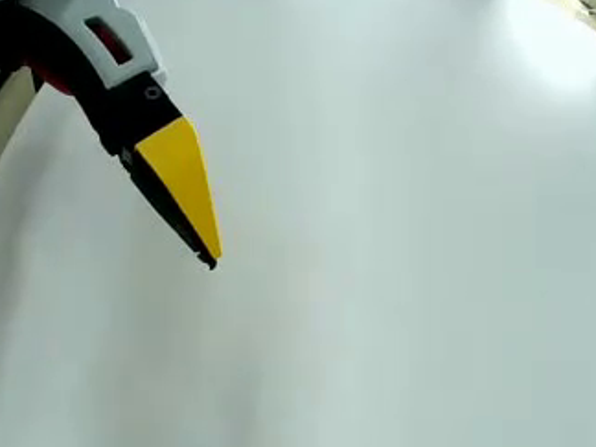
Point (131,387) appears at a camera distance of 0.163 m.
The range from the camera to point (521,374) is 0.189 m.
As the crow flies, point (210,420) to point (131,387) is 0.042 m.
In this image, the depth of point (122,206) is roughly 0.209 m.
